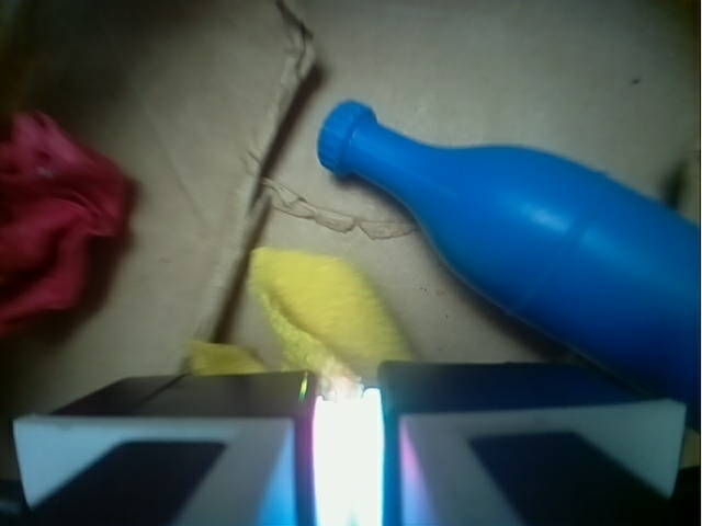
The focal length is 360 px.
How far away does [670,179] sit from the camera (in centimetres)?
8.5

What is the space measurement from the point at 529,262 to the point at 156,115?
113mm

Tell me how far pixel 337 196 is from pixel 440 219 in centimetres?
3.4

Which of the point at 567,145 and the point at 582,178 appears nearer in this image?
the point at 582,178

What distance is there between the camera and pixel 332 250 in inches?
3.86

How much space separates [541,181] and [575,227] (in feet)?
0.036

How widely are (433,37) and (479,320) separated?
79mm

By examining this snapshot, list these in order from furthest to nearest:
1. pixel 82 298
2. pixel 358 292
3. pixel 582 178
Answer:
pixel 82 298 > pixel 358 292 > pixel 582 178

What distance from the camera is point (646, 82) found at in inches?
3.44

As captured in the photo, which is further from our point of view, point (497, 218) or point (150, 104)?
point (150, 104)

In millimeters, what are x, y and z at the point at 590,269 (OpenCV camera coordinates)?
(41, 0, 56)

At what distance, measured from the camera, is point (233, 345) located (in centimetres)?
9.8

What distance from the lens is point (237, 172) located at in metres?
0.103

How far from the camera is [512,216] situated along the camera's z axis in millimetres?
65

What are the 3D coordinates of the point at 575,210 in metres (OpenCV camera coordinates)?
(0.042, -0.010, 0.061)

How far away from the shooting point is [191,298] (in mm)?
101

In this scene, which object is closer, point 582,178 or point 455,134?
point 582,178

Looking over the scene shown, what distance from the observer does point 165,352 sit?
10.1 centimetres

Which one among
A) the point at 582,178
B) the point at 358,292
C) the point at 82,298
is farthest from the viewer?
the point at 82,298

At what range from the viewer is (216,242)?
10.2cm

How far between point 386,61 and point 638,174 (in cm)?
7.4

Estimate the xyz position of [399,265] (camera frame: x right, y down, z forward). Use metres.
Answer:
(0.017, -0.001, 0.094)

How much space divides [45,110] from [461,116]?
0.139 metres
